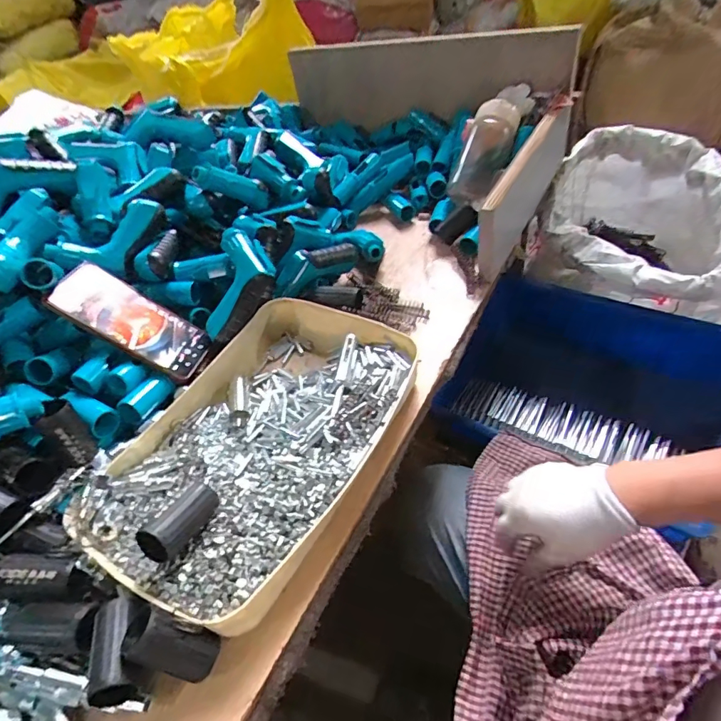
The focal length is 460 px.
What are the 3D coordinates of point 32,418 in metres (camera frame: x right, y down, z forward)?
(-0.294, 0.052, 0.409)

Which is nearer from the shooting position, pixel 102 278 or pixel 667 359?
pixel 102 278

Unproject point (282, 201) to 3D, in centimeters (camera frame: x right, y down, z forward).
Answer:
(-11.7, -23.9, 68.7)

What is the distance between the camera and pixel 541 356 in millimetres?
760

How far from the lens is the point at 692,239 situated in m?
0.881

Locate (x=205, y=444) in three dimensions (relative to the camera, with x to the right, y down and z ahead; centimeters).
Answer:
(-16.6, 9.0, 49.1)

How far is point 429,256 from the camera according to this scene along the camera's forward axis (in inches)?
27.03

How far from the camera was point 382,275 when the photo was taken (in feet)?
2.201

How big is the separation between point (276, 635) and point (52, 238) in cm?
49.2

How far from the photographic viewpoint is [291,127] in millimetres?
947

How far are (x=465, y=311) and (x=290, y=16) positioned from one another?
95.1 centimetres

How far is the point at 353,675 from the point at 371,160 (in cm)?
89.2

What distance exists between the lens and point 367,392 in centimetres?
47.2

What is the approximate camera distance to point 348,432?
436mm

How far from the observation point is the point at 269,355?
576 mm

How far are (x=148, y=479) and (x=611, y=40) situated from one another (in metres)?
1.962

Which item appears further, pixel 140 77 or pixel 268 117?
pixel 140 77

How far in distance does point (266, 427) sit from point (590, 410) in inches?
21.19

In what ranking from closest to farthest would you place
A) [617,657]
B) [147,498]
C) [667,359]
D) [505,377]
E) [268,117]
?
[617,657] < [147,498] < [667,359] < [505,377] < [268,117]

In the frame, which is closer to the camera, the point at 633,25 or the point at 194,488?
the point at 194,488

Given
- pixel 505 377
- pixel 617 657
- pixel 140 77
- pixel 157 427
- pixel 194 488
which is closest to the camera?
pixel 617 657

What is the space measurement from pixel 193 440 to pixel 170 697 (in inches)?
8.91

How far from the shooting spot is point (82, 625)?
341 millimetres
